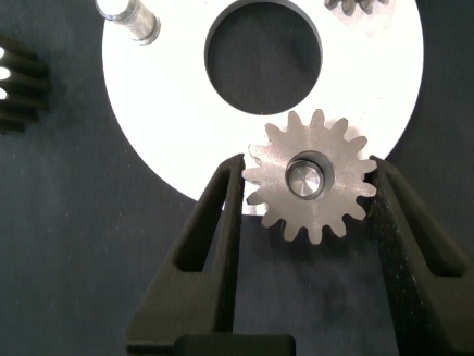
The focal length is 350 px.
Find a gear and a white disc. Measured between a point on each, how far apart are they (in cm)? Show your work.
Gear: at (308, 174), depth ≈ 12.4 cm
White disc: at (186, 130), depth ≈ 15.3 cm
Offset across the image ≈ 5.4 cm
Depth offset = 15.3 - 12.4 = 2.9 cm
Total distance = √(offset across the image² + depth offset²) = √(5.4² + 2.9²) = 6.1 cm
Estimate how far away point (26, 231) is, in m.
0.161
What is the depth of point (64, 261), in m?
0.162
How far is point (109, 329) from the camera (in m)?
0.165
